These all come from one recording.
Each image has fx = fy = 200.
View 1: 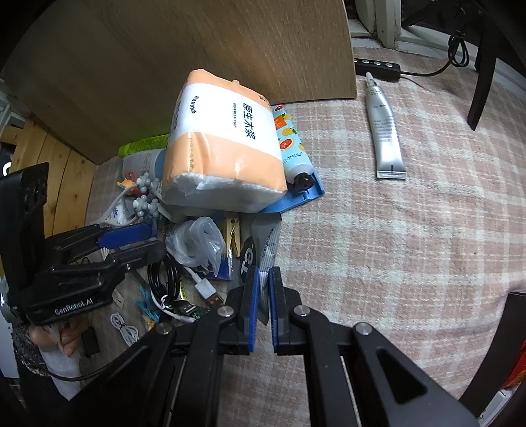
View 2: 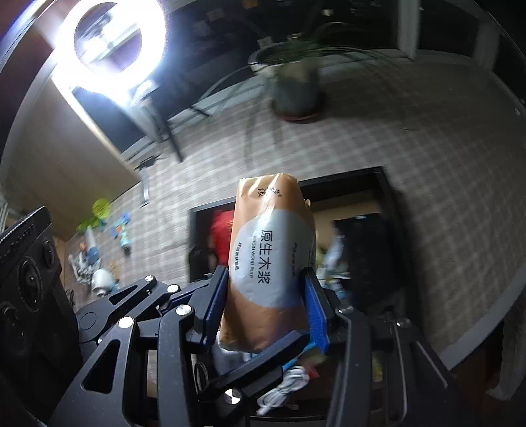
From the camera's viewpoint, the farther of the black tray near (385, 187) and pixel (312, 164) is pixel (312, 164).
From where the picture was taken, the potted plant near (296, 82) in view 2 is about 32.3 centimetres away.
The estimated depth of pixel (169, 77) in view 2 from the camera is 37.1 centimetres.
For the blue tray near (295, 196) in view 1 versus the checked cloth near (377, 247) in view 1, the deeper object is the blue tray.
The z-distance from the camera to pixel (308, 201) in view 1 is 18.8 centimetres.
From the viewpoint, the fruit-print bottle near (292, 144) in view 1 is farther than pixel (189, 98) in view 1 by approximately 5.7 centimetres.
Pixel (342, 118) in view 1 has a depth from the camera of 19.0 centimetres.
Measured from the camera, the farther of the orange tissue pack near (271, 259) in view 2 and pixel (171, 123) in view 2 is pixel (171, 123) in view 2.
